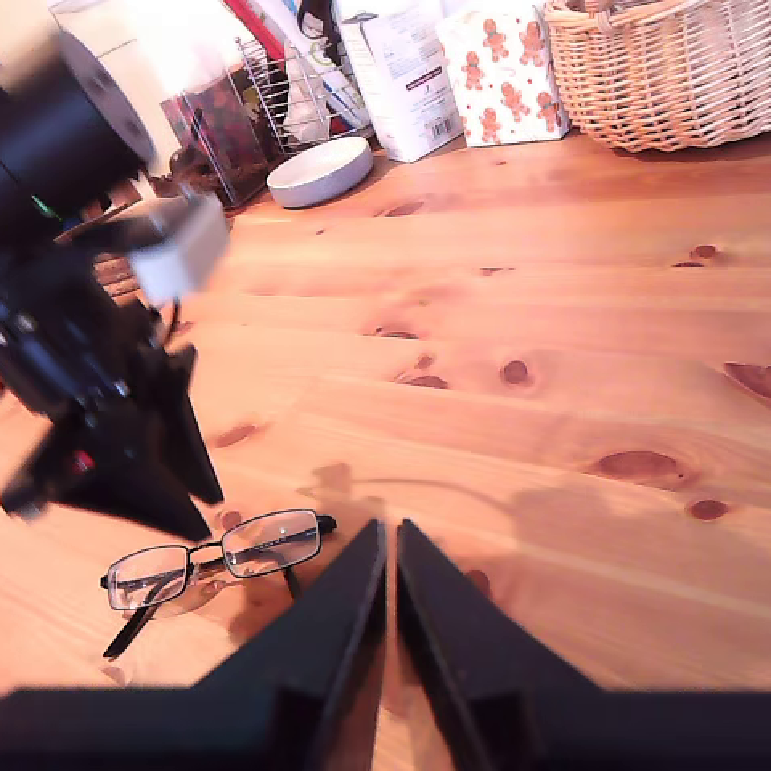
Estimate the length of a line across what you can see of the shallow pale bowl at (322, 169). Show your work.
True size ≈ 12.3 cm
Edges: (273, 197), (369, 149)
Size in the image = √((369 - 273)² + (197 - 149)²) = 107 px
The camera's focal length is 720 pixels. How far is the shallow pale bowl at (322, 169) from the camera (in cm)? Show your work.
Distance from the camera = focal length × true size / size in the image = 720 × 12.3 / 107 = 82.8 cm
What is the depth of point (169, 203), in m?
0.28
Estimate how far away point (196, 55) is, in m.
0.92
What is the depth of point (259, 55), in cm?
89.9
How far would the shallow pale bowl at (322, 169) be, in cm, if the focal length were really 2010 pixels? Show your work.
Distance from the camera = focal length × true size / size in the image = 2010 × 12.3 / 107 = 231.1 cm
